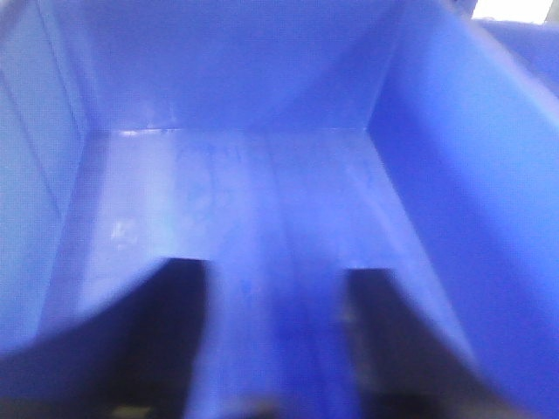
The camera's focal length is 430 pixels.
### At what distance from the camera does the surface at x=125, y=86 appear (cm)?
Looks like 41.4 cm.

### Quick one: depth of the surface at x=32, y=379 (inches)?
Depth: 2.4 in.

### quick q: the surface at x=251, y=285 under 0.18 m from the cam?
Nope

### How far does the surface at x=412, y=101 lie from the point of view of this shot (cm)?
It's roughly 40.0 cm from the lens.

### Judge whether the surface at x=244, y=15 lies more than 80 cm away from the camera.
Nope

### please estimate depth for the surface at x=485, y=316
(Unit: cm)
Estimated at 30.6 cm.

